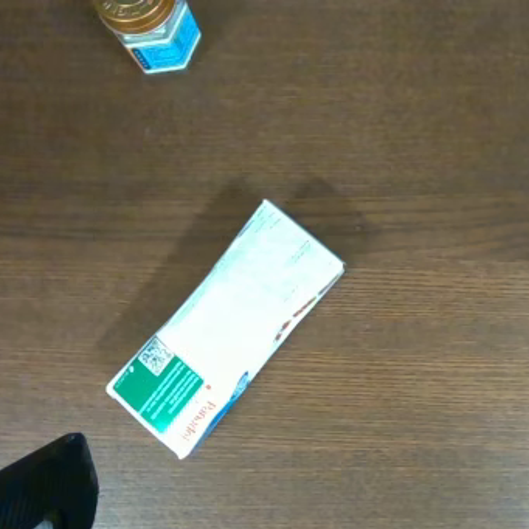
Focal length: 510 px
(1) Assume the gripper stays where it is. Does the small labelled jar need to move right to align with it?
Solution: yes
(2) What lateral direction in this image must the white-and-green box at (177, 387) travel to become aligned with the gripper?
Solution: right
(3) What vertical direction in the picture is the small labelled jar from the white-and-green box at (177, 387), up or down?
Solution: up
